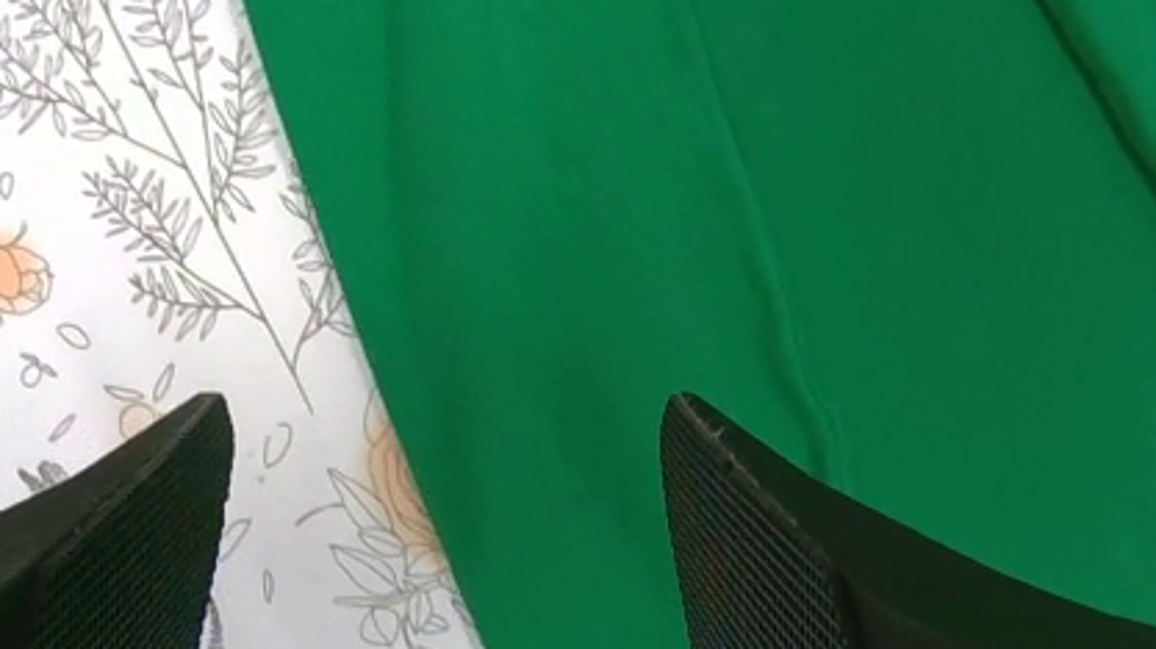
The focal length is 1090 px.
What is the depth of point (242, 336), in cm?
25.2
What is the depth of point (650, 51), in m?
0.243
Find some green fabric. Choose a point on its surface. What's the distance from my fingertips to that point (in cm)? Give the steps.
Where the fingertips would meet: at (442, 421), depth ~ 14.9 cm
Green fabric: at (677, 90), depth ~ 24.2 cm
Ahead = object depth - fingertip depth = 24.2 - 14.9 = 9.3 cm
Right of the fingertips ~ 5.1 cm
Down from the fingertips ~ -6.2 cm
Total distance = sqrt(ahead**2 + right**2 + down**2) = sqrt(9.3**2 + 5.1**2 + (-6.2)**2) = 12.3 cm
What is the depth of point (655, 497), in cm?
24.1
